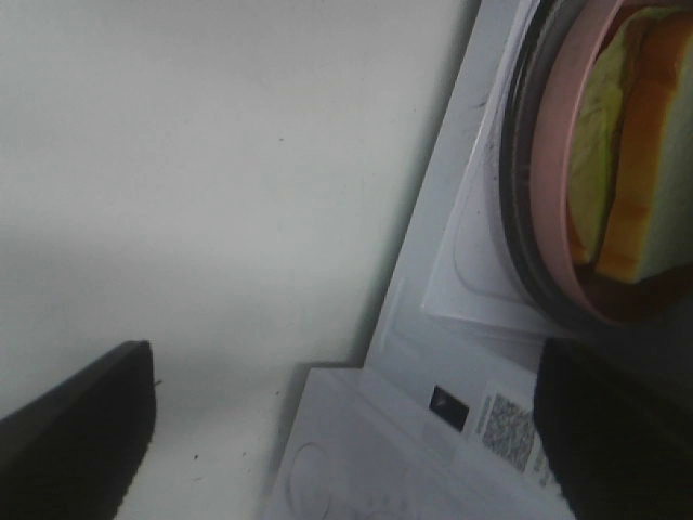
From the lens, point (44, 478) is about 77 millimetres away.
Taking depth into account, the sandwich @ (639, 161) and point (393, 479) are 199 millimetres apart.
The Euclidean distance from point (44, 478) to point (462, 171) measures 223 millimetres.
Seen from the camera, the sandwich @ (639, 161) lies at a depth of 281 millimetres.
Out of point (462, 455) and point (256, 184), the one further from the camera is point (256, 184).
Between point (393, 479) and point (462, 171), the one that comes first in depth is point (393, 479).
